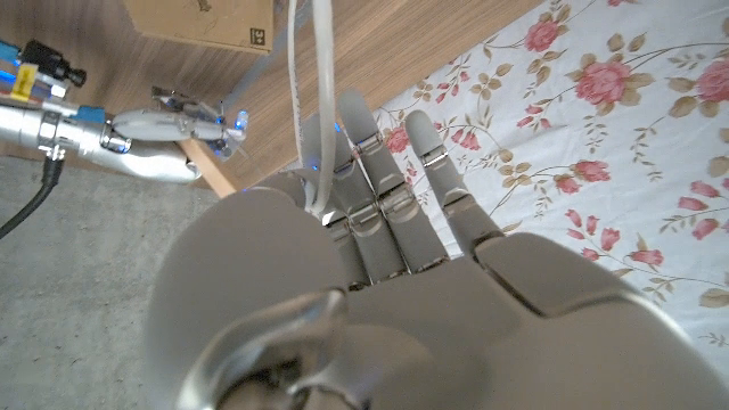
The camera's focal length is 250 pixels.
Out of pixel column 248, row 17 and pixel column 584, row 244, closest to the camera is pixel column 248, row 17.
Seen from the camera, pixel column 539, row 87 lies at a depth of 0.41 m.
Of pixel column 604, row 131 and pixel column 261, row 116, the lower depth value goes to pixel column 604, row 131.
